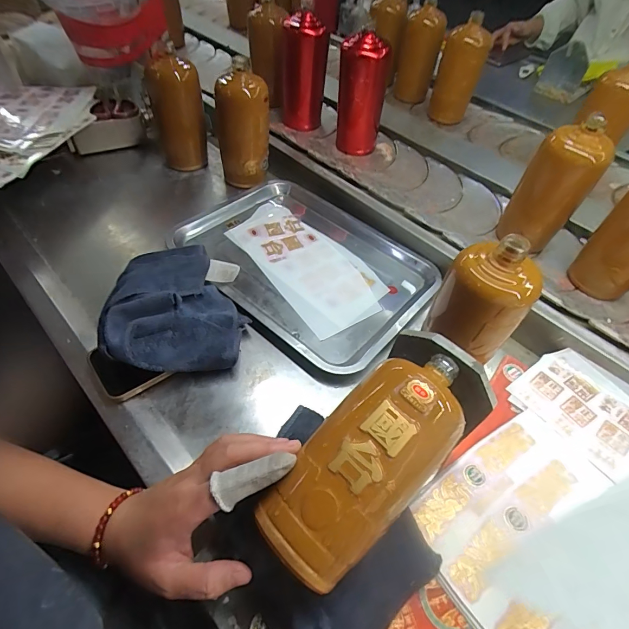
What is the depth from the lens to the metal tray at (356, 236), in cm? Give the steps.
Edge pixels: (220, 204), (392, 341)
Real span parallel to the image plane ≈ 32.6 cm
Span in the image = √((392 − 220)² + (341 − 204)²) = 220 px
Focal length ≈ 380 px
Depth = focal length × real span ÷ span in the image = 380 × 32.6 ÷ 220 = 56.3 cm
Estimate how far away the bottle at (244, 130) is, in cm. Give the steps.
Edge pixels: (241, 56), (240, 188)
Real span parallel to the image plane ≈ 21.9 cm
Span in the image = √((241 − 240)² + (188 − 56)²) = 132 px
Depth = focal length × real span ÷ span in the image = 380 × 21.9 ÷ 132 = 63.0 cm
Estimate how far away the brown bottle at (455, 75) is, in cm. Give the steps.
Edge pixels: (480, 11), (437, 123)
Real span parallel to the image plane ≈ 25.3 cm
Span in the image = √((480 − 437)² + (123 − 11)²) = 120 px
Depth = focal length × real span ÷ span in the image = 380 × 25.3 ÷ 120 = 80.1 cm
